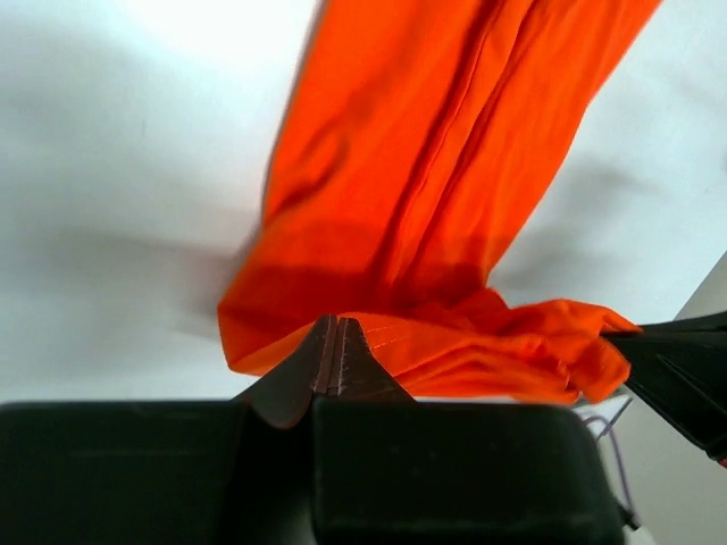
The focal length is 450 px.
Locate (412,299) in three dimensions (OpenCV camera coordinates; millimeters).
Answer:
(38, 15, 293)

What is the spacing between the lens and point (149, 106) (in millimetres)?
167

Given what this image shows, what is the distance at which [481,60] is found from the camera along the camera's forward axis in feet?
0.719

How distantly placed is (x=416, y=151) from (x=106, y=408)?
0.222m

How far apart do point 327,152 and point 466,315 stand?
5.70 inches

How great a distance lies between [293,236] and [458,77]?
0.115 metres

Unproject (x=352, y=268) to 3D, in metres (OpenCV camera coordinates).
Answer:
(-0.001, -0.005, 0.258)

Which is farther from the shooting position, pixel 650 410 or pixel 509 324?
pixel 650 410

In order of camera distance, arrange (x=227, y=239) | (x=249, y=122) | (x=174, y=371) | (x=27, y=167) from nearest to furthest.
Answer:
(x=27, y=167) < (x=249, y=122) < (x=227, y=239) < (x=174, y=371)

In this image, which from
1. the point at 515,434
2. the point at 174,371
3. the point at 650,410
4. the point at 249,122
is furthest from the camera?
the point at 650,410

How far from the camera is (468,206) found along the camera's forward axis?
274 millimetres

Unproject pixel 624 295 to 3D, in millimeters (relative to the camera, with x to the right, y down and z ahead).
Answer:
(304, 21, 499)

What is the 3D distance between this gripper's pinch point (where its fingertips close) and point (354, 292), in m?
0.118

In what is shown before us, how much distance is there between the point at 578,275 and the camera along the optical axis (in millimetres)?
414

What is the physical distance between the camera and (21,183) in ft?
0.528

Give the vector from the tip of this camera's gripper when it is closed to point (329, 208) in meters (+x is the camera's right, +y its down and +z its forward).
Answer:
(-0.007, -0.052, 0.079)

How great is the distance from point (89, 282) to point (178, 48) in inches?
4.14

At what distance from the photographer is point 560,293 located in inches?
16.40

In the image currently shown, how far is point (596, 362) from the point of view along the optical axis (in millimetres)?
247

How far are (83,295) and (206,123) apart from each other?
0.094 meters

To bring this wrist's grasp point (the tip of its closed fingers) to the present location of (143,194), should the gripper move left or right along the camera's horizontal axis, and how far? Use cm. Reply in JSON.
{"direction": "left", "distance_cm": 8.2}

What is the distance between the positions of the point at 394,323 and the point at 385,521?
0.698 feet

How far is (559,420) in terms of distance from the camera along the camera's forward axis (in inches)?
1.32

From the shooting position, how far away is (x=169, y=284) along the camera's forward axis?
21.3 cm

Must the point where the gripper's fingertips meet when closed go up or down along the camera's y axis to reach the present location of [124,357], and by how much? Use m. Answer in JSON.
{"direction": "down", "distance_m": 0.024}

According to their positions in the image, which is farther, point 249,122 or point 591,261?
point 591,261

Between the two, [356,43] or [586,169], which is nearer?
[356,43]
